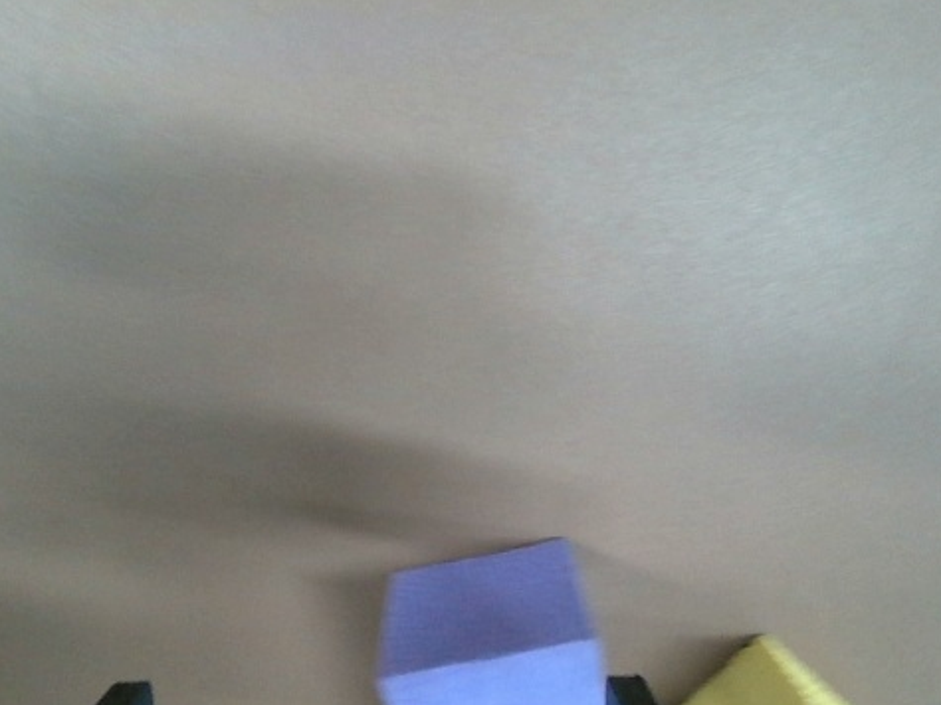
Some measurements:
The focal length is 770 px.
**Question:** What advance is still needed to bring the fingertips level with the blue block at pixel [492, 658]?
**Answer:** 3.6 cm

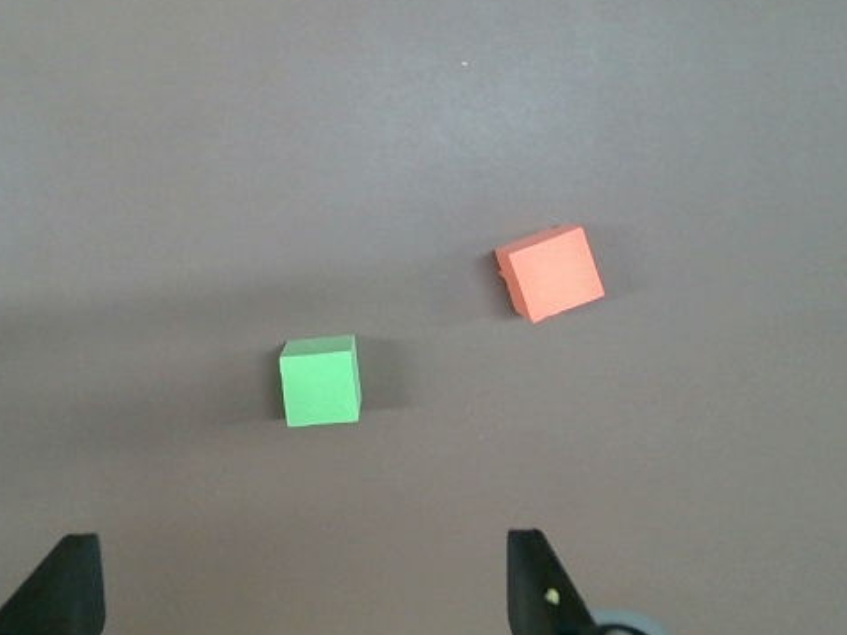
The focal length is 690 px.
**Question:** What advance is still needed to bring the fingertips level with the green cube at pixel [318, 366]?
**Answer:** 39.2 cm

